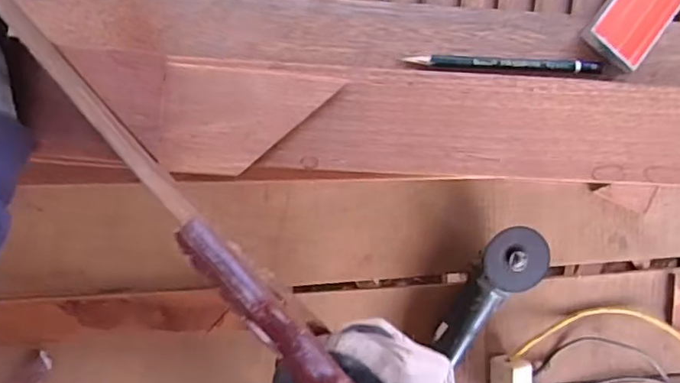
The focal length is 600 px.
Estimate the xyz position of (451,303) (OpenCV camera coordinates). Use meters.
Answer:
(0.170, 0.172, 0.911)

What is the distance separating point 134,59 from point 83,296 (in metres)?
0.655

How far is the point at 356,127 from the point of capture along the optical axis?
0.385 metres

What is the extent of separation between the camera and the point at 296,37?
38.5 cm

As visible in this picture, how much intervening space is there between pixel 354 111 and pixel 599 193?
2.257ft

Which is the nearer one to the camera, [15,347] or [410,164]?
[410,164]

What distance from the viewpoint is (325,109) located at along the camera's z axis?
0.379m

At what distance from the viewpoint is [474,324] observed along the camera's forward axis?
2.986 ft

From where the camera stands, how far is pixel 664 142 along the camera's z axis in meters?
0.402

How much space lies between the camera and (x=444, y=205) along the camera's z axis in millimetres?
919

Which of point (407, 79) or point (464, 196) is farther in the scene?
point (464, 196)

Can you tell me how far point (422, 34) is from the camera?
0.393m

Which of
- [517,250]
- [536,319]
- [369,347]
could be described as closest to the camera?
[369,347]

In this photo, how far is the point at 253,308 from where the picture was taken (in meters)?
0.270

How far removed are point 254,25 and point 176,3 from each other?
0.050 m

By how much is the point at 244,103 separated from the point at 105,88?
0.259 feet

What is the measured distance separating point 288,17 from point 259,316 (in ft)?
0.661

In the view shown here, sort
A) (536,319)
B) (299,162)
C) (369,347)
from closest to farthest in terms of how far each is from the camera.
(369,347), (299,162), (536,319)

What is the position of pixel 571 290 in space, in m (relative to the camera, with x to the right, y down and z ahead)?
(0.372, 0.160, 0.965)

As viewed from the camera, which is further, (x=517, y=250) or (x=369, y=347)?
(x=517, y=250)

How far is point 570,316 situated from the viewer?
0.968 meters

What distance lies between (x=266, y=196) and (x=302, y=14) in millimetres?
536

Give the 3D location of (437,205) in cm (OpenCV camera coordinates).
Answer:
(14.9, 2.1, 91.7)
